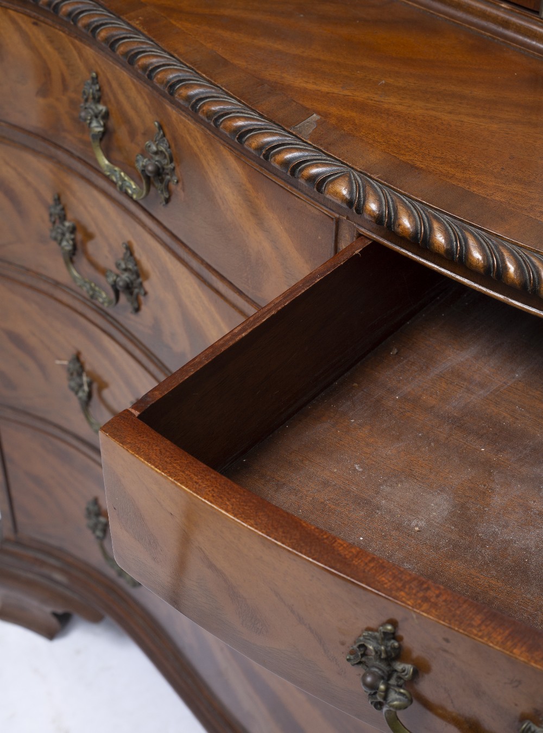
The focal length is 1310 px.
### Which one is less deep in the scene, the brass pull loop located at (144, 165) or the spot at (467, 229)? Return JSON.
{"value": "spot at (467, 229)"}

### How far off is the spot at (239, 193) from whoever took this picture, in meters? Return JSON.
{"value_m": 0.865}

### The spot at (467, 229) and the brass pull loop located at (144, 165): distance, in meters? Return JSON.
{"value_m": 0.283}

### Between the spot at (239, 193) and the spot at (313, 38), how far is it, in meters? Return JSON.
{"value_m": 0.126}

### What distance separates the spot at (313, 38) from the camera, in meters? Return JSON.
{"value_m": 0.899}

